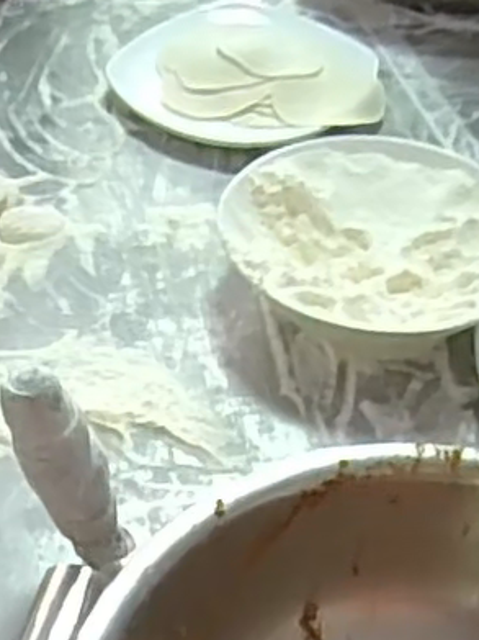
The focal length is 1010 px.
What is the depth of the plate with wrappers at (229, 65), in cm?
75.6
